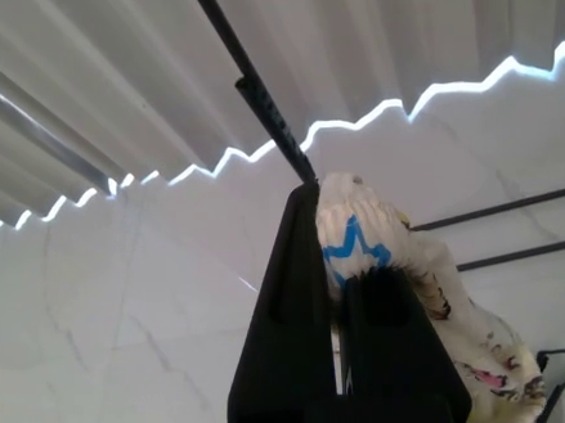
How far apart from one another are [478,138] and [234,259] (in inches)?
34.34

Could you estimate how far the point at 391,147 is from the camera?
1390 mm

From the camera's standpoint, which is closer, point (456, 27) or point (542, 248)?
point (542, 248)

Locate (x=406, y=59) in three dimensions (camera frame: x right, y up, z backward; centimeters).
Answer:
(39.2, 48.0, -130.2)

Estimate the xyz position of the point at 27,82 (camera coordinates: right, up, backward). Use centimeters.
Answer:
(-82.7, 41.9, -135.0)

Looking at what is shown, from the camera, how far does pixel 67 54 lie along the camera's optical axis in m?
1.264

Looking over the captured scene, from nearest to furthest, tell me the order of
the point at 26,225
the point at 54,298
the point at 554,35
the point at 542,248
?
the point at 542,248 < the point at 554,35 < the point at 54,298 < the point at 26,225

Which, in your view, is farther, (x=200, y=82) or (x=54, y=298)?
(x=54, y=298)

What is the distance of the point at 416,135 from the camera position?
137.3 centimetres

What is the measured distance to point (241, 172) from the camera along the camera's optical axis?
5.233 feet

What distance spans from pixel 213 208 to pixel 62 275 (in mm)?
716

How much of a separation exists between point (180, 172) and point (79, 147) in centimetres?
40.1

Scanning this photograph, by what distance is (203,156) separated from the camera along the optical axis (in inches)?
64.34

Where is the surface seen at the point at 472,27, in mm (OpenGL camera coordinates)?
(560, 540, -1200)

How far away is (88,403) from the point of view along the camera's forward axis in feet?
4.497

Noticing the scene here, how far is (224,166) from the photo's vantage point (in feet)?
5.398

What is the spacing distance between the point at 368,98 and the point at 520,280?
75.7cm

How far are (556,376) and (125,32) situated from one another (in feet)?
4.664

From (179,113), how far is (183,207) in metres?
0.365

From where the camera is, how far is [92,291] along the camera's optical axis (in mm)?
1613

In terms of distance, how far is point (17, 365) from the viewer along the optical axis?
62.13 inches

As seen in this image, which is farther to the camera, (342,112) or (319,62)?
(342,112)

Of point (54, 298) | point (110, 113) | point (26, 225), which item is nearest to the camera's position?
point (110, 113)
